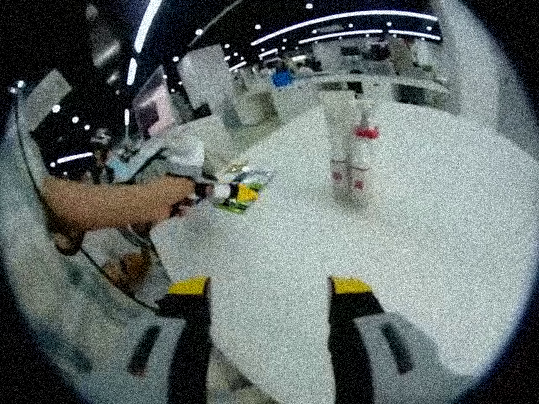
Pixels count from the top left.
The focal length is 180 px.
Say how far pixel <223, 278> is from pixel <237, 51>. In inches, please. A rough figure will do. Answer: 238 inches
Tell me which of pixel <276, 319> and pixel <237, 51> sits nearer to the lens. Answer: pixel <276, 319>
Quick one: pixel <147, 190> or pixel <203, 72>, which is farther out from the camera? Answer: pixel <203, 72>
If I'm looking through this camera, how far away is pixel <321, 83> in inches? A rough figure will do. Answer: 79 inches
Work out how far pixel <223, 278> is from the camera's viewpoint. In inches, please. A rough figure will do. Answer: 10 inches
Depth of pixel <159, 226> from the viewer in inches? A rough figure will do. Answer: 17 inches
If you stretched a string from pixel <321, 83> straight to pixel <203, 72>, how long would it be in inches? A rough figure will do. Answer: 119 inches
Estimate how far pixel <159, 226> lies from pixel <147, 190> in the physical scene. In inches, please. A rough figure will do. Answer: 11 inches
